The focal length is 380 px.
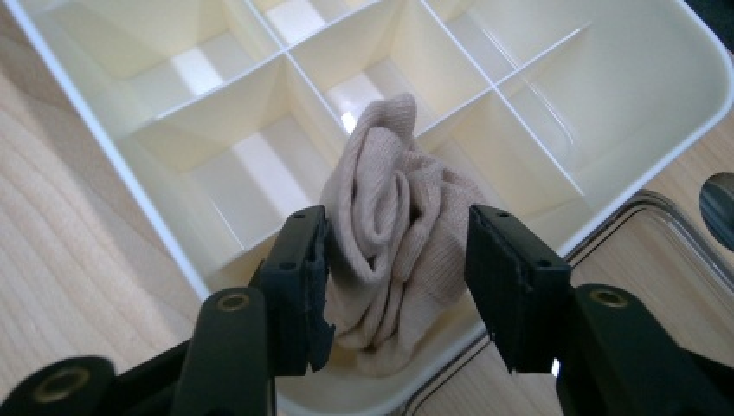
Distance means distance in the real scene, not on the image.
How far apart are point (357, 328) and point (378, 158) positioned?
0.152 ft

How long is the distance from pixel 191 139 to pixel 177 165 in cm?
1.7

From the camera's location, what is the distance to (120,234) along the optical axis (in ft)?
0.548

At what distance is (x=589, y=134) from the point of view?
19.5 centimetres

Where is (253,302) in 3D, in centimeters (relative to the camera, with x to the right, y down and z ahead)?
(-1.9, 1.6, 6.4)

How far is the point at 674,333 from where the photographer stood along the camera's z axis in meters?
0.192

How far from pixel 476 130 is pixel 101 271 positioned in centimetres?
18.0

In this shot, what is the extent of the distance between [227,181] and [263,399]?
0.477 feet

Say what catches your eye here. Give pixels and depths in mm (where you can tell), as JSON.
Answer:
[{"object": "white divided tray", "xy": [144, 155]}, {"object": "rolled beige cloth", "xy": [390, 215], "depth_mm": 97}]

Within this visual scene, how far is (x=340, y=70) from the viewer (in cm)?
18.7

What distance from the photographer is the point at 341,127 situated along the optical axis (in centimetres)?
14.4

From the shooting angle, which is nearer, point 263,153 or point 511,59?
point 263,153

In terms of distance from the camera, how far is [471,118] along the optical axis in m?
0.174

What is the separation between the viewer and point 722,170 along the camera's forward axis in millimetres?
223

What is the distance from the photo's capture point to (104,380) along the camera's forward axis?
5.1 centimetres

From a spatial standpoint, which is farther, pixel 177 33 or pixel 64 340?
pixel 177 33

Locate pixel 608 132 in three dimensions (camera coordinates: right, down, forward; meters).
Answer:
(0.120, -0.037, 0.185)
